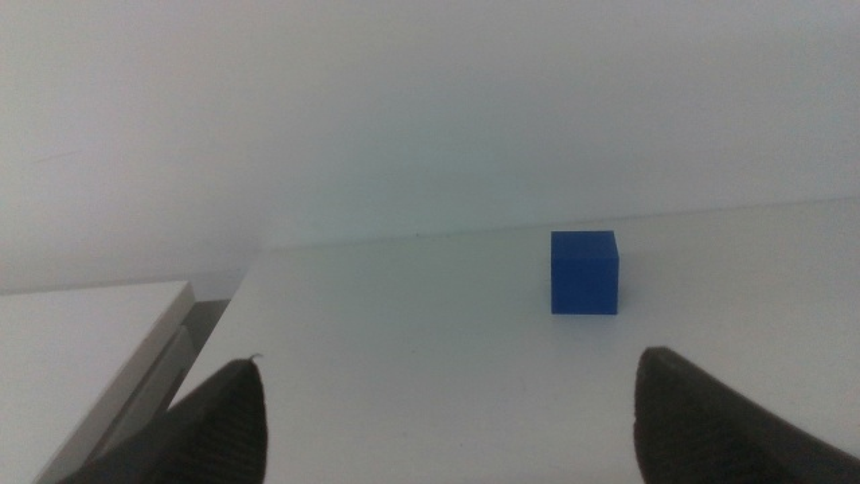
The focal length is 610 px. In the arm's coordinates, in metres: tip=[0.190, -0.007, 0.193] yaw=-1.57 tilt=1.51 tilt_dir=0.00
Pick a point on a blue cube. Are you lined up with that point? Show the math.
Blue cube: pixel (585, 272)
Spot straight below the gripper: below the image
Error right in the image ≈ 0.106 m
Error up in the image ≈ 0.318 m
Image right, in the arm's axes = (cos(yaw), sin(yaw)) = (cos(-1.57), sin(-1.57)) = (0.001, -1.000)
Image up, in the arm's axes = (-sin(yaw), cos(yaw)) = (1.000, 0.001)
Move = error right × image right + error up × image up = 0.106 × (0.001, -1.000) + 0.318 × (1.000, 0.001) = (0.318, -0.106) m
New position = tip + move = (0.190, -0.007) + (0.318, -0.106) = (0.508, -0.113) m
Length of the move = √(0.318² + (-0.106)²) = 0.335 m
Lined up (within 0.02 m)? 0.335 ≥ 0.02, so no
